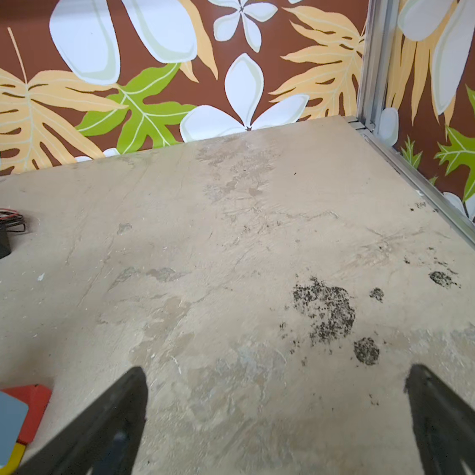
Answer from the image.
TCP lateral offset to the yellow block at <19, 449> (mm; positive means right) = -156
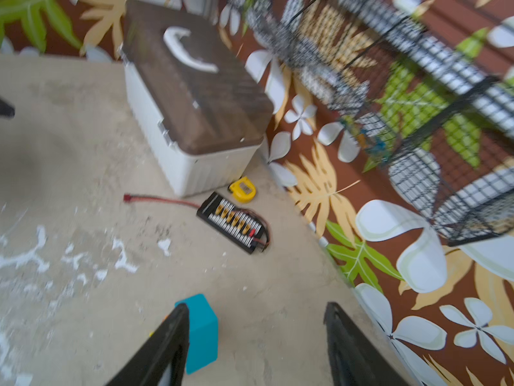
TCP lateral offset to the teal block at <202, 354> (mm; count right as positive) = -47
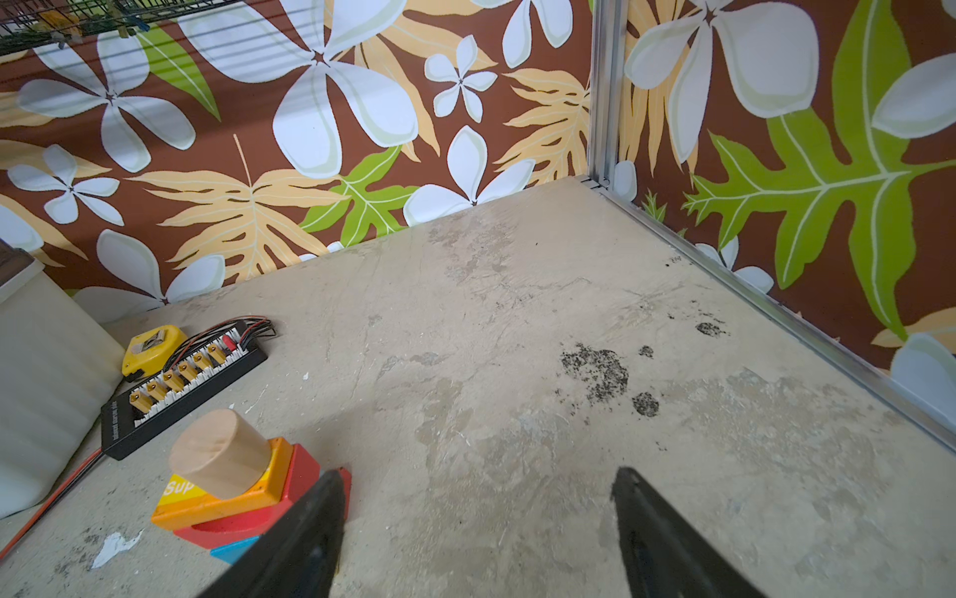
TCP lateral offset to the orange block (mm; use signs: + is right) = -141
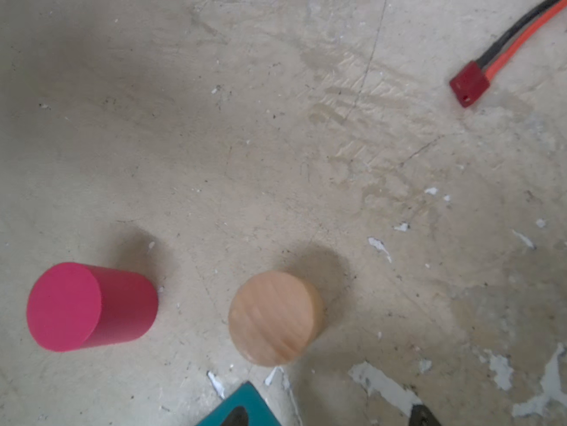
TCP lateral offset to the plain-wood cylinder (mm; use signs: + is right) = -16
